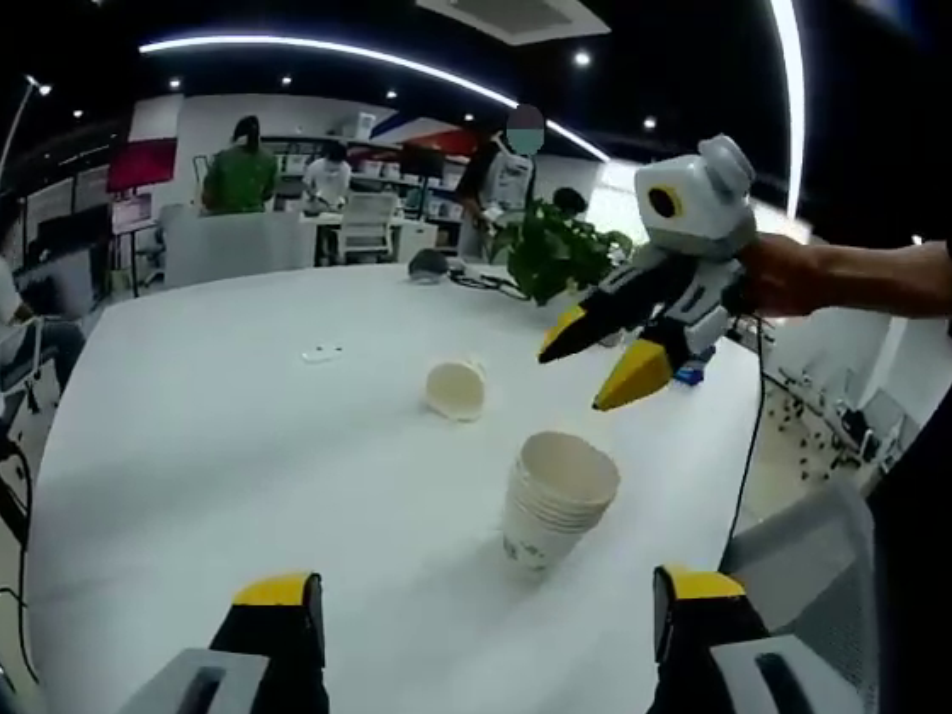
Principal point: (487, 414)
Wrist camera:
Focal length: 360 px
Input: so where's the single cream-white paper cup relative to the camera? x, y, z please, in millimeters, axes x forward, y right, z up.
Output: 431, -35, 25
